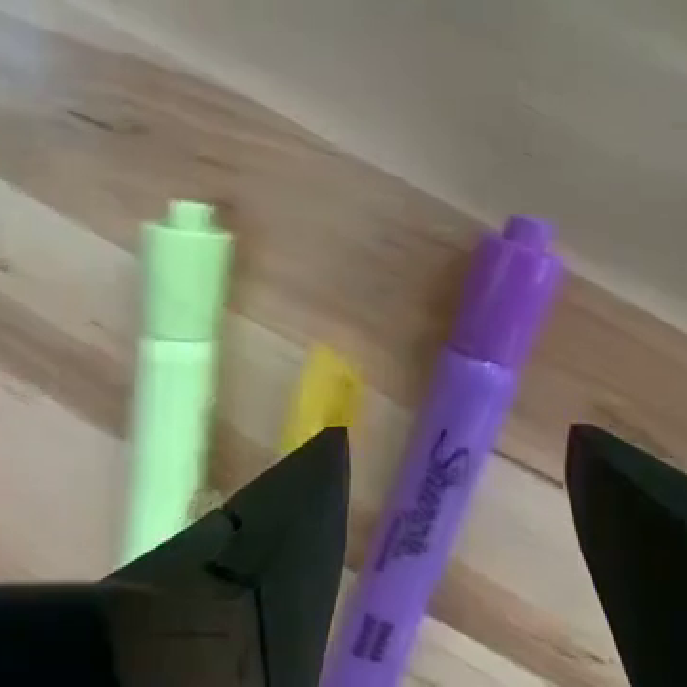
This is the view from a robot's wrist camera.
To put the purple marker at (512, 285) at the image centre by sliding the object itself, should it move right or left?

left

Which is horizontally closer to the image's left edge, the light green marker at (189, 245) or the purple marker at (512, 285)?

the light green marker

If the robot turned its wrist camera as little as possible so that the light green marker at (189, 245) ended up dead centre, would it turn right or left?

left

